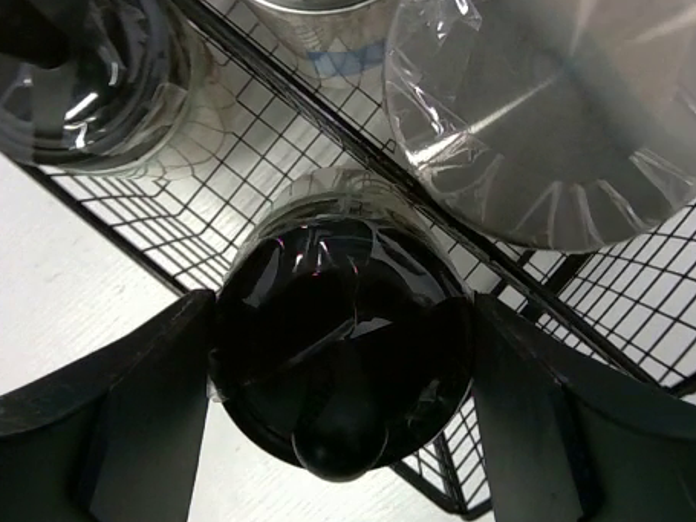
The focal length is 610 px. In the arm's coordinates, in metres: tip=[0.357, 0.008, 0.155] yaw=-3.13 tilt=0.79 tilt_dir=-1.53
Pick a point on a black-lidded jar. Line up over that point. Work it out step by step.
Black-lidded jar: at (344, 377)
Spot straight below the gripper: (340, 305)
Offset right in the image: about 0.002 m
Offset up in the image: about -0.008 m
Image right, in the arm's axes = (cos(yaw), sin(yaw)) = (cos(-3.13), sin(-3.13)) = (-1.000, -0.012)
Image up, in the arm's axes = (-sin(yaw), cos(yaw)) = (0.012, -1.000)
Move = offset right * image right + offset up * image up = 0.002 * (-1.000, -0.012) + (-0.008) * (0.012, -1.000) = (-0.002, 0.008) m
Goal = tip + move = (0.357, 0.008) + (-0.002, 0.008) = (0.355, 0.016) m
Length of the move = sqrt((-0.002)^2 + 0.008^2) = 0.008 m
Lined up before moving (within 0.02 m)? 0.008 < 0.02, so yes
